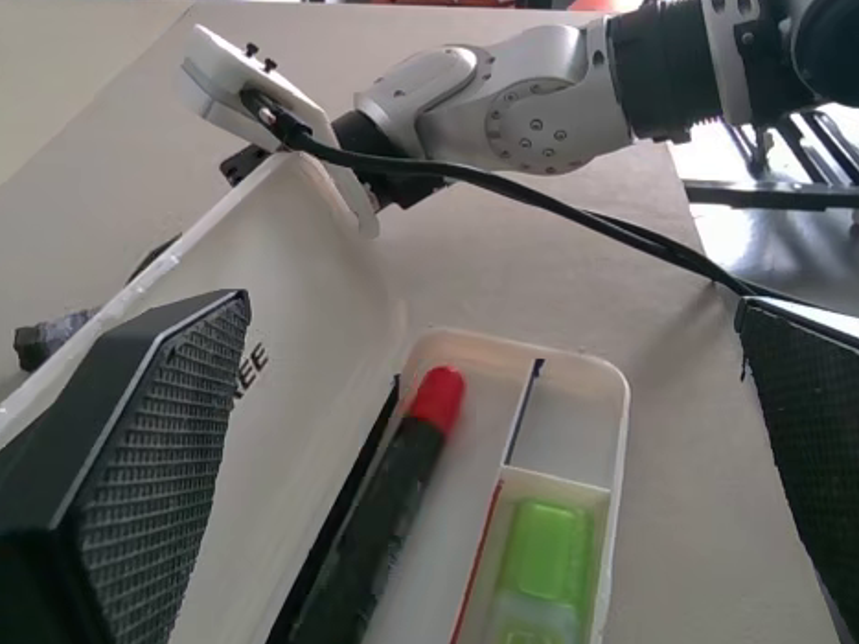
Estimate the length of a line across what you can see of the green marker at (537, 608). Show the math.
Physical size ≈ 2.5 cm
Edge pixels: (493, 603), (584, 615)
Size in the image = √((584 − 493)² + (615 − 603)²) = 92 px
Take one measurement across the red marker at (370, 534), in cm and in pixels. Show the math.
Physical size ≈ 1.9 cm
Edge pixels: (347, 524), (401, 547)
Size in the image = √((401 − 347)² + (547 − 524)²) = 59 px
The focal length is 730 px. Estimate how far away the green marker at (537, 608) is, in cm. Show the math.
Depth = focal length × physical size / size in the image = 730 × 2.5 / 92 = 19.8 cm
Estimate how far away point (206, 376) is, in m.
0.088
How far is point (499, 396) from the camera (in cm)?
27.9
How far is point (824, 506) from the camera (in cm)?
8.1
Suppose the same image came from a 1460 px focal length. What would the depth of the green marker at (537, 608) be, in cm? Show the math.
Depth = focal length × physical size / size in the image = 1460 × 2.5 / 92 = 39.7 cm
